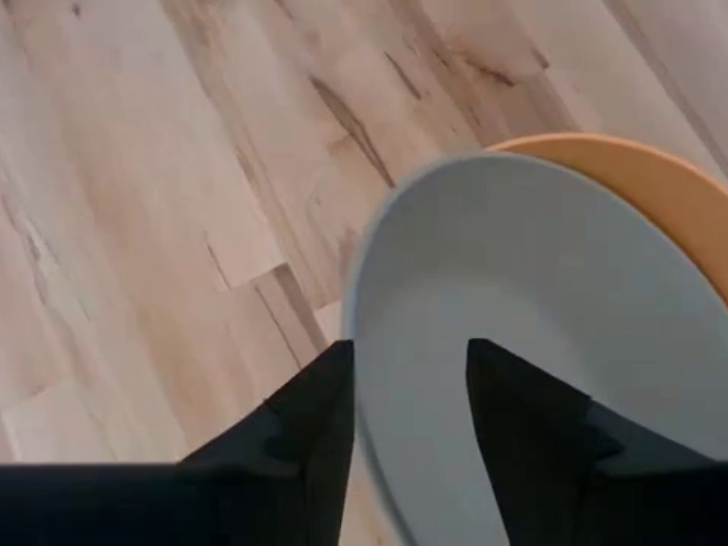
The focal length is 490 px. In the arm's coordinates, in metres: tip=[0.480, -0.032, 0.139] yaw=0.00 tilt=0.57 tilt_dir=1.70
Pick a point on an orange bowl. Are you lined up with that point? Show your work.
Orange bowl: at (704, 217)
Spot straight below the gripper: (415, 377)
Error right in the picture ≈ 0.112 m
Error up in the picture ≈ 0.057 m
Picture right, in the arm's axes = (cos(yaw), sin(yaw)) = (cos(0.00), sin(0.00)) = (1.000, 0.000)
Picture up, in the arm's axes = (-sin(yaw), cos(yaw)) = (0.000, 1.000)
Move = error right × picture right + error up × picture up = 0.112 × (1.000, 0.000) + 0.057 × (0.000, 1.000) = (0.112, 0.057) m
New position = tip + move = (0.480, -0.032) + (0.112, 0.057) = (0.592, 0.025) m
Distance to move = √(0.112² + 0.057²) = 0.126 m
Lined up (within 0.02 m)? 0.126 ≥ 0.02, so no
